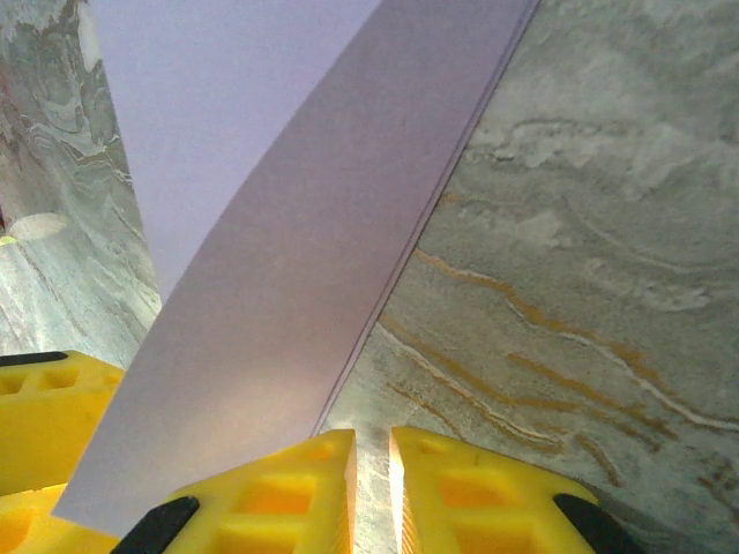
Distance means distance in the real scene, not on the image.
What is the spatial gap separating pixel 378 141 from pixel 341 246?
20mm

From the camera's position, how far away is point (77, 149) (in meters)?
0.164

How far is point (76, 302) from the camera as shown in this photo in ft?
0.765

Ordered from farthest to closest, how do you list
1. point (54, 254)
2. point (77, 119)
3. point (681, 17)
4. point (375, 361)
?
1. point (54, 254)
2. point (77, 119)
3. point (375, 361)
4. point (681, 17)

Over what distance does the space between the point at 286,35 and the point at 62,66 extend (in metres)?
0.119

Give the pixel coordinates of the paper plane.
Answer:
[267,266]

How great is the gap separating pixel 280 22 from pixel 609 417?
81 millimetres

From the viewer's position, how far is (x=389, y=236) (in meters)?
0.076

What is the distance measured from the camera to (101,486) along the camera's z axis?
0.096m

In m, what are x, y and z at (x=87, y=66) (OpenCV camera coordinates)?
(-0.088, -0.065, 0.138)

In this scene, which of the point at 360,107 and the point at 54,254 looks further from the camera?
the point at 54,254

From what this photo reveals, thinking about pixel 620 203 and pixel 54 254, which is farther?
pixel 54 254

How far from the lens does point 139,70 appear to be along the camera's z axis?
11.7 centimetres

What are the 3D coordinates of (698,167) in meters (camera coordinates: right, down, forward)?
(0.034, -0.012, 0.047)

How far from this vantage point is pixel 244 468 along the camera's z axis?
0.240 feet

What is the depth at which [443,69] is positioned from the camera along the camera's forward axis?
60mm

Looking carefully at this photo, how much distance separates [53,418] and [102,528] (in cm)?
4.7

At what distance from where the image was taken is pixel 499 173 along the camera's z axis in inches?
2.42
